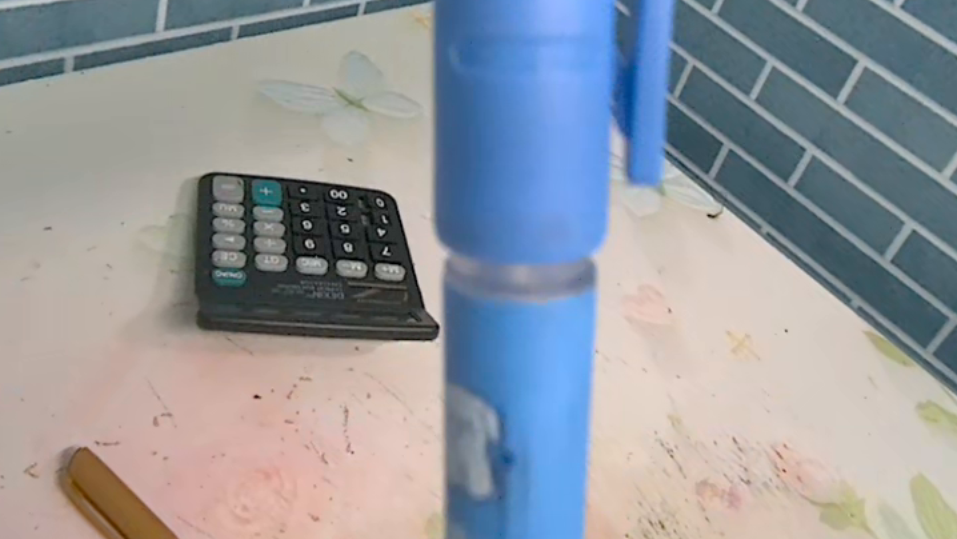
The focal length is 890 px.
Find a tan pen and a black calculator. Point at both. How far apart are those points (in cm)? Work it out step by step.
Tan pen: at (97, 492), depth ~ 37.1 cm
Black calculator: at (301, 243), depth ~ 49.6 cm
Offset in the image plane ~ 10.0 cm
Depth offset = 49.6 - 37.1 = 12.5 cm
Straight-line distance = sqrt(offset in the image plane**2 + depth offset**2) = sqrt(10.0**2 + 12.5**2) = 16.0 cm
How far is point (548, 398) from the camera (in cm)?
6.3
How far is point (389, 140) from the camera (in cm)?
63.0
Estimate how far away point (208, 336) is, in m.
0.458
